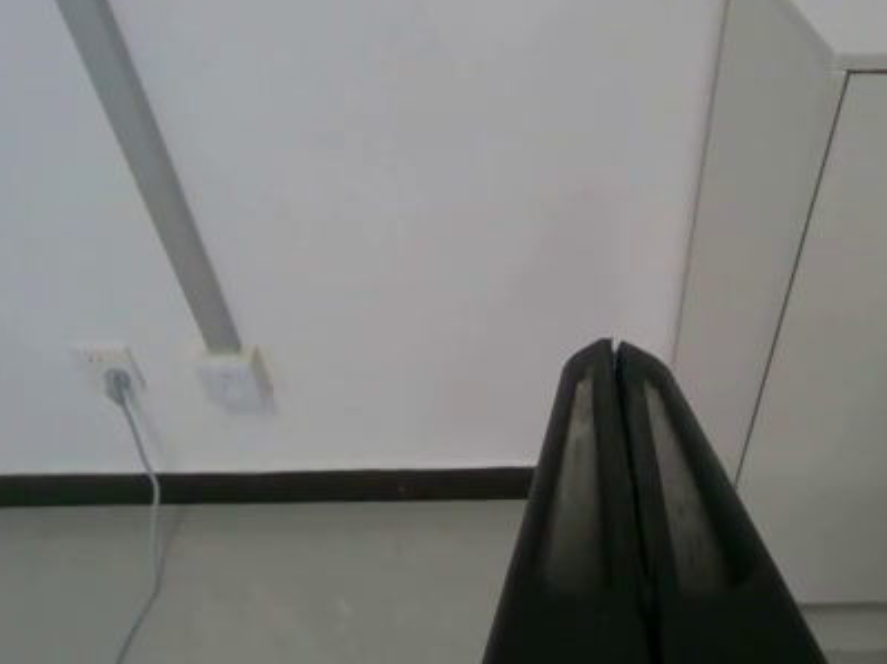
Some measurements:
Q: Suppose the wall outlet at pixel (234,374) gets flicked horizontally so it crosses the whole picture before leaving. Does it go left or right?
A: right
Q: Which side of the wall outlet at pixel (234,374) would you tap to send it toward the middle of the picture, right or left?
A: left
